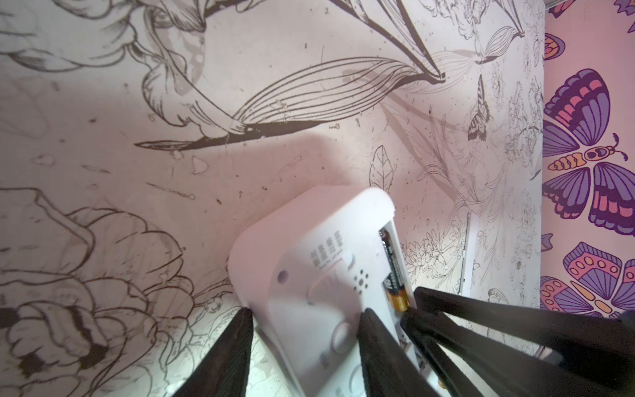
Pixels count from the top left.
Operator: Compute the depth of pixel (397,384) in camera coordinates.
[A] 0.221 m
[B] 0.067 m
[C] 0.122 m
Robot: B
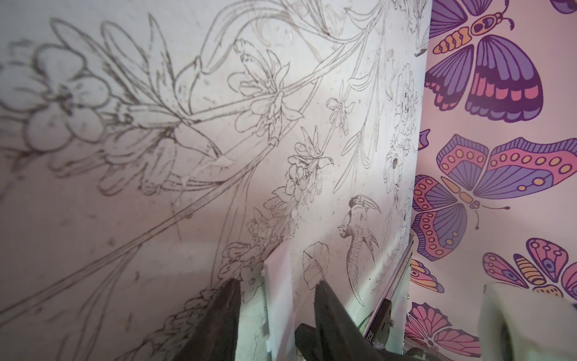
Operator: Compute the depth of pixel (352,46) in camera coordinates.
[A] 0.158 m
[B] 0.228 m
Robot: A
